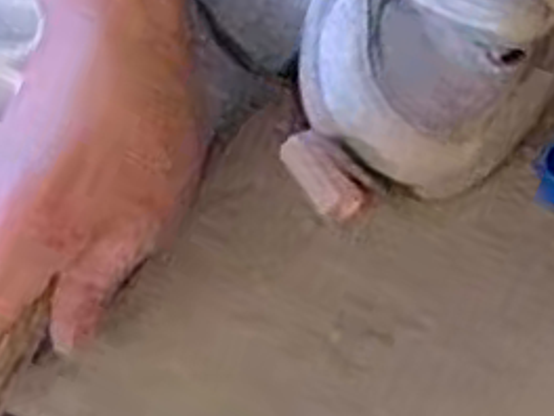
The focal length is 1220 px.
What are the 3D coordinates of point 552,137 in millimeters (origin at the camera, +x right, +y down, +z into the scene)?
(121, -31, 560)

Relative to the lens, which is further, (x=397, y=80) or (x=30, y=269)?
(x=397, y=80)

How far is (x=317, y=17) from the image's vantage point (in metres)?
0.546

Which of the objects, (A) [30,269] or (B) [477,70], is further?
(B) [477,70]

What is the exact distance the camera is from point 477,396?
0.505 m

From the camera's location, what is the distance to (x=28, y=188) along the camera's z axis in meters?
0.417

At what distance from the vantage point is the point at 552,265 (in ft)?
1.762

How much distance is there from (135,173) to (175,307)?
0.097 meters

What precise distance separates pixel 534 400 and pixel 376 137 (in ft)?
0.403

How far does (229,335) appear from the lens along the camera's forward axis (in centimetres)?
50.5

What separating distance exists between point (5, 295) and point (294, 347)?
0.134 m

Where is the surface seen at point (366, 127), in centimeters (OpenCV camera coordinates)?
(3.6, -3.3, 51.4)

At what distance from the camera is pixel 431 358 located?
0.511 meters

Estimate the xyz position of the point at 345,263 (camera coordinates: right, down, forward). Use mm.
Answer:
(28, 23, 523)

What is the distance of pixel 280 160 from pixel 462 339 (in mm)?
107

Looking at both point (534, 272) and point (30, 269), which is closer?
point (30, 269)

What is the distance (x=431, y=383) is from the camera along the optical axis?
1.657ft

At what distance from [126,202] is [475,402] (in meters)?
0.173

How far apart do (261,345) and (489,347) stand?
0.094 metres

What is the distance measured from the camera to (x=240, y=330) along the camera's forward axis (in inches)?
19.93

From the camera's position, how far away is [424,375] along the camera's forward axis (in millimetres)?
506
